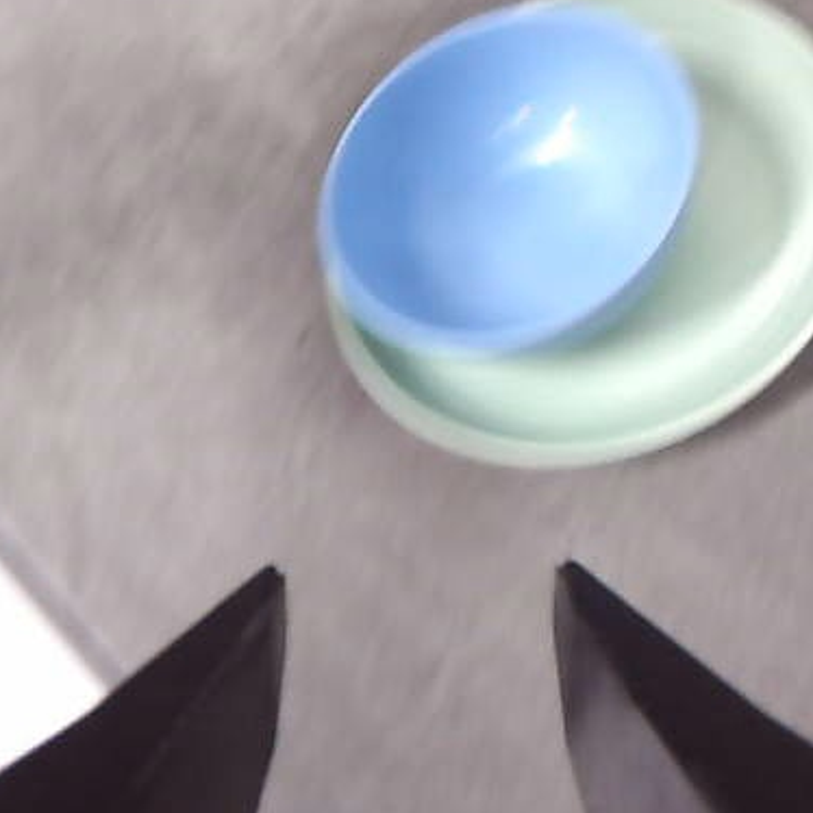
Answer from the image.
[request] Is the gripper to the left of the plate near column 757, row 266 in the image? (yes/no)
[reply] Yes
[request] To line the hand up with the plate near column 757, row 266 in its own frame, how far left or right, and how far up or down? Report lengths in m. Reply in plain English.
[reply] It's 0.121 metres right and 0.022 metres down in the gripper's frame.
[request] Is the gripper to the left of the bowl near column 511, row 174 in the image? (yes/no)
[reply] Yes
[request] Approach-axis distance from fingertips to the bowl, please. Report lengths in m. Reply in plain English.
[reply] Something like 0.293 metres.
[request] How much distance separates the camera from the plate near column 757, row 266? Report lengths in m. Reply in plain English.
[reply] About 0.348 metres.
